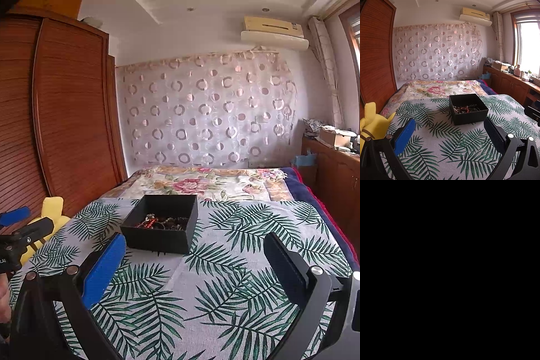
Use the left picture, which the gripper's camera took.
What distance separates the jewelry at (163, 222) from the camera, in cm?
36.8 centimetres.
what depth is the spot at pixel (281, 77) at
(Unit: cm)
154.1 centimetres.
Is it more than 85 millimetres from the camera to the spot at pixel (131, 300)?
Yes.
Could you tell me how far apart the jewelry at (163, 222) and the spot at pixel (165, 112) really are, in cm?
198.5 centimetres.
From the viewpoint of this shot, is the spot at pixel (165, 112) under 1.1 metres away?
No.
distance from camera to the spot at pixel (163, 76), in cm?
191.8 centimetres.
